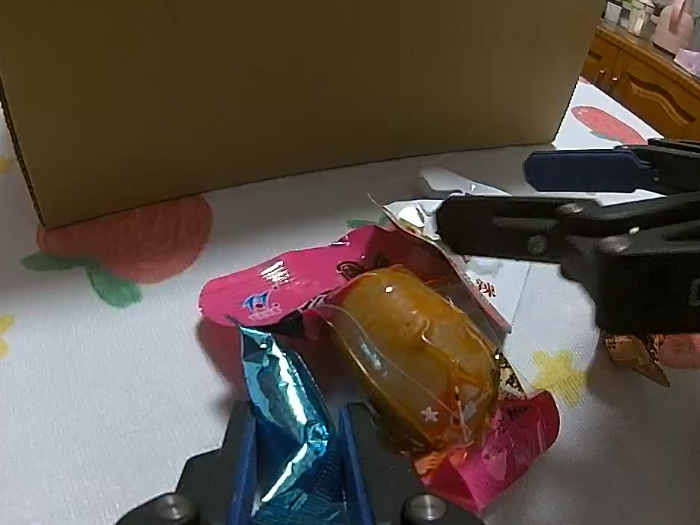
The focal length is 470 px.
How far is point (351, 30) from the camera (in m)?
0.161
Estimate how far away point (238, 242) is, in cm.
17.9
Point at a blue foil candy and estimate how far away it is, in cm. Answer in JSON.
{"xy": [303, 511], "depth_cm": 9.4}
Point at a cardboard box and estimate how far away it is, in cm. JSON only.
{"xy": [173, 51], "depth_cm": 14.3}
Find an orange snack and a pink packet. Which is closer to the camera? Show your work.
Orange snack: pixel (426, 367), depth ≈ 10.7 cm
Pink packet: pixel (257, 295), depth ≈ 14.2 cm
Comparison: 10.7 < 14.2
Closer: orange snack
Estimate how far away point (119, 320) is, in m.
0.150
